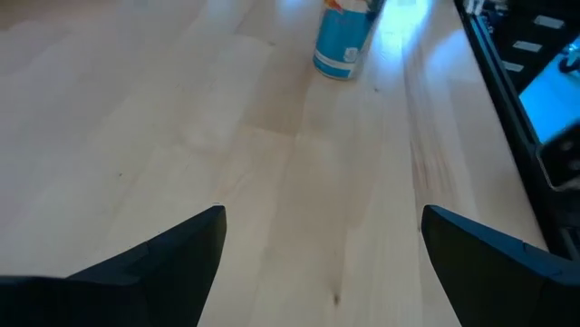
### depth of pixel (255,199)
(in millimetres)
It's about 193 millimetres away.

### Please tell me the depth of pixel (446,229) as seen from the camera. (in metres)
Approximately 0.090 metres.

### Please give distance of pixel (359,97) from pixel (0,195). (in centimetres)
Approximately 26.9 centimetres.

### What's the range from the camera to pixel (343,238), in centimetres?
Close to 18.5 centimetres.

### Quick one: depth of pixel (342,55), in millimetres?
Approximately 268 millimetres.

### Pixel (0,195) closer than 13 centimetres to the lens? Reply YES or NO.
NO.

